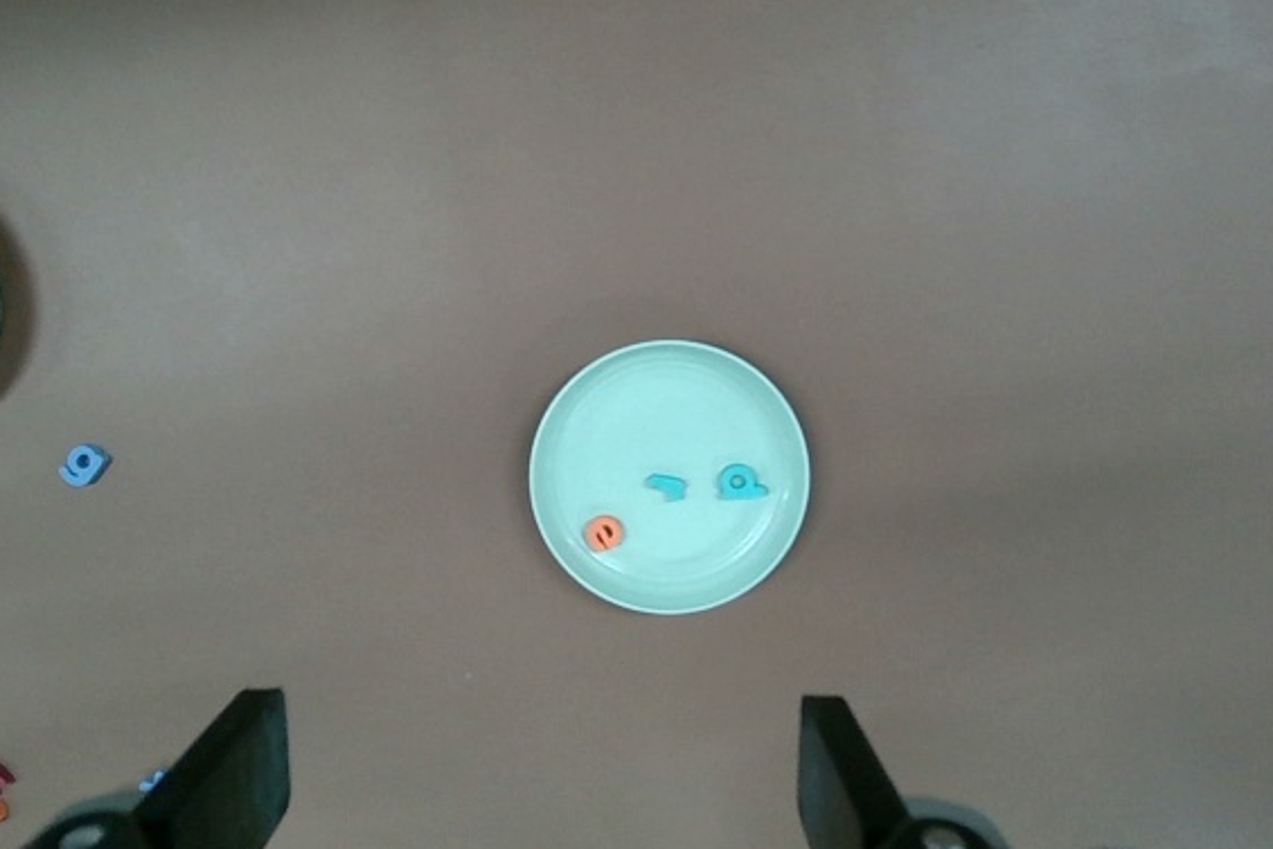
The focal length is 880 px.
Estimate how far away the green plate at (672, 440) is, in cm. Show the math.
True size ≈ 19.8 cm
Opposite edges: (530, 477), (807, 477)
Size in pixels = 807 - 530 = 277 px
Depth = focal length · true size / size in pixels = 880 · 19.8 / 277 = 62.9 cm
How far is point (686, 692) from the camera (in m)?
0.664
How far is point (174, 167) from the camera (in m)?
0.626
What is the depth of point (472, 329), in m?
0.634
